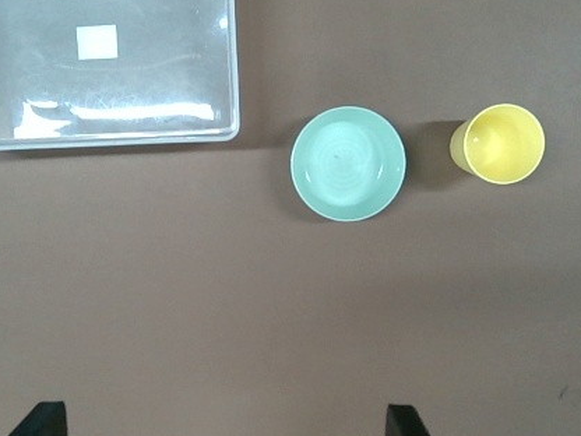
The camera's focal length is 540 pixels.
Input: Please estimate how far the surface at (134, 204) lies from the surface at (239, 401). No need to be exact.
Output: Somewhere around 27 centimetres.
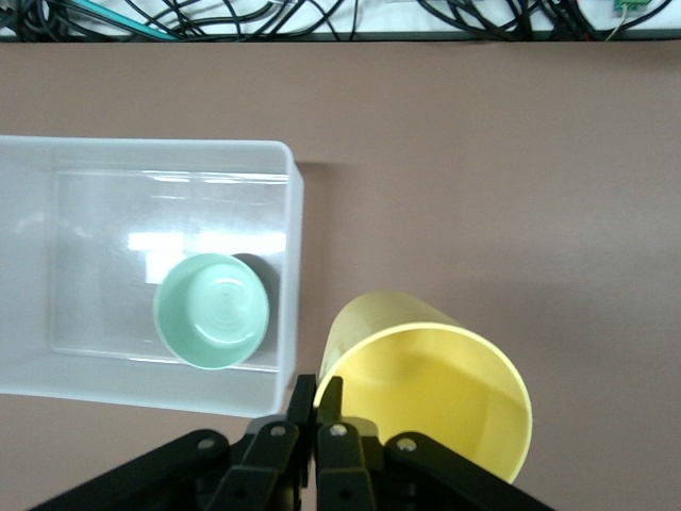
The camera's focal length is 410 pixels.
Input: Please estimate how far the surface at (248, 399) lies from the surface at (378, 381). No need to be exact.
Output: Somewhere around 22 centimetres.
